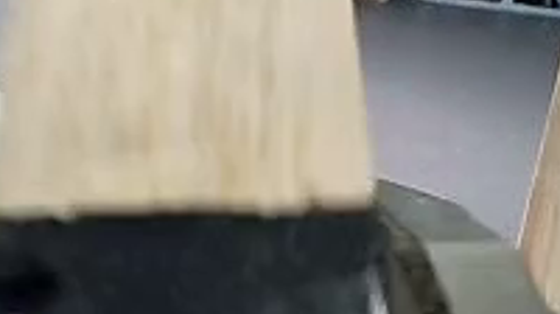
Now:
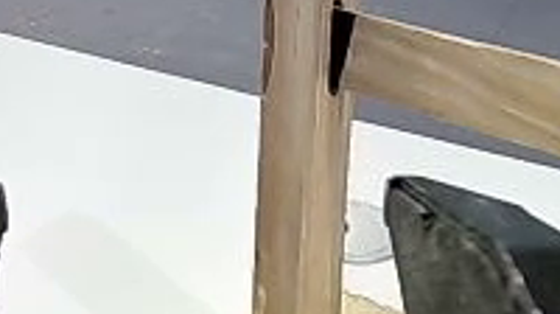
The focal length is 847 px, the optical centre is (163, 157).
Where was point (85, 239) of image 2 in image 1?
out of view
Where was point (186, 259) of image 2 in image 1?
out of view
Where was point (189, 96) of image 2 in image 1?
out of view
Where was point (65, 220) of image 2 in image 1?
out of view
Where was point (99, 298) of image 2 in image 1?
out of view
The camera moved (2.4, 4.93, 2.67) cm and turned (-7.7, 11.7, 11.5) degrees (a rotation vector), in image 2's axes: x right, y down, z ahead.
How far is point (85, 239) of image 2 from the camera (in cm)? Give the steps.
Match in image 1: out of view, so can't triangulate
Estimated depth ~ 41.2 cm
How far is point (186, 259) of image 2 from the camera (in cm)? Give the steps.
Match in image 1: out of view, so can't triangulate
Estimated depth ~ 39.9 cm
